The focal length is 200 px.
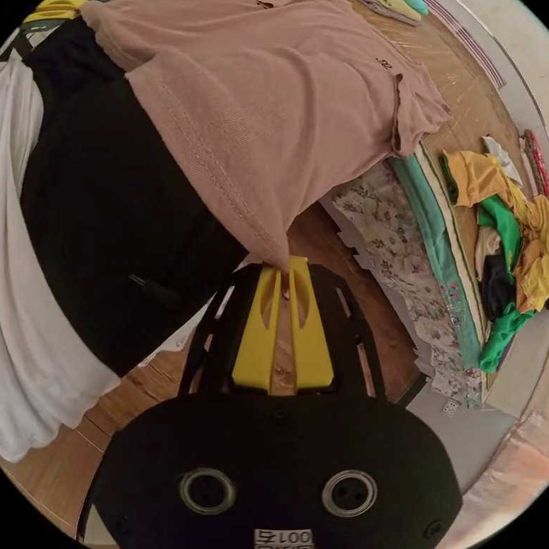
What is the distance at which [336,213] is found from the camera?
64.2 centimetres

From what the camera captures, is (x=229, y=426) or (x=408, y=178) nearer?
(x=229, y=426)

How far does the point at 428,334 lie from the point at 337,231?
1.644 ft

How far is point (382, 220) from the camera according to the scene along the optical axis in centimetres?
38.2

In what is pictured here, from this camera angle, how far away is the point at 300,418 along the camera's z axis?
46 mm

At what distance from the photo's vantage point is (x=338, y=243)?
75.8 centimetres

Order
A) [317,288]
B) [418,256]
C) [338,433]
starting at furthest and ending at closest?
[418,256] > [317,288] > [338,433]

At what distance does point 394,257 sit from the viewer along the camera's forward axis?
1.373 feet

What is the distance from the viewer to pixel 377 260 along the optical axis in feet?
1.570

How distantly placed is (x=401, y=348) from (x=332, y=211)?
856 mm

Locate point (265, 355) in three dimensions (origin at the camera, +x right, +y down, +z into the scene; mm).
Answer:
(-3, 29, 68)

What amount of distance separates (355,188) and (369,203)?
4.6 cm

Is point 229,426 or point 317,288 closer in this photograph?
point 229,426

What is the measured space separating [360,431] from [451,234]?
1.268ft

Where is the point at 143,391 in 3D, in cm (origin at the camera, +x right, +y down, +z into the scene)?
(-56.9, 51.7, 67.7)

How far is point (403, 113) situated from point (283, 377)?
3.004 feet

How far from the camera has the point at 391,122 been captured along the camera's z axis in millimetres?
192

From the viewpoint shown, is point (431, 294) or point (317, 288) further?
point (431, 294)

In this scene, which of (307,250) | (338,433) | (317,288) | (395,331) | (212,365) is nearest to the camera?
(338,433)

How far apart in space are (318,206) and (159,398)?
1.054m

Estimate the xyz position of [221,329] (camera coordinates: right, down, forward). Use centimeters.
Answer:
(-2.1, 2.2, 7.5)

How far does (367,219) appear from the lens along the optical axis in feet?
1.393

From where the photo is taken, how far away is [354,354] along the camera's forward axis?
6.6 centimetres
